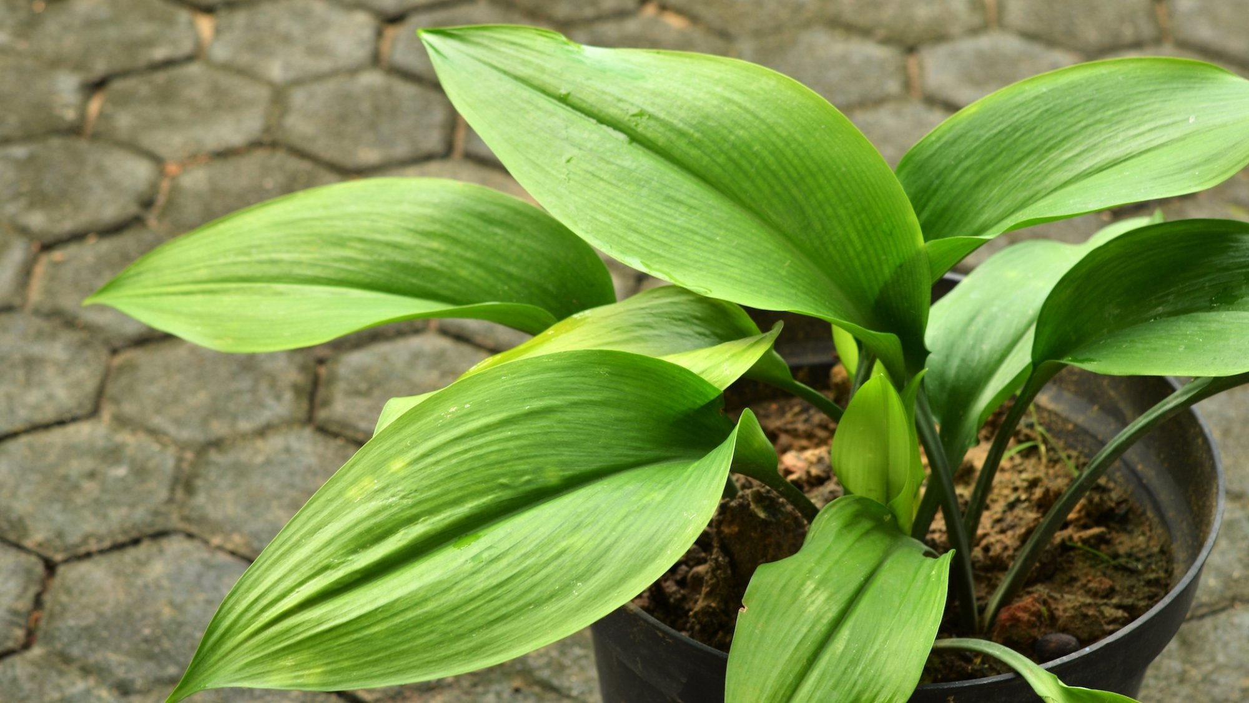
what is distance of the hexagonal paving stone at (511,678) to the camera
1.336 metres

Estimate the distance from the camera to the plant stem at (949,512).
1.009 metres

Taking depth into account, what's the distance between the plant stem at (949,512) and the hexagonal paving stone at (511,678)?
0.445 metres

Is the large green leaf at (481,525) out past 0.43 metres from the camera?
Yes

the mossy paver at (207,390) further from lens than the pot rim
Yes

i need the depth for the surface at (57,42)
1.907 metres

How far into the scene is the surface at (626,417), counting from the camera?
0.884 metres

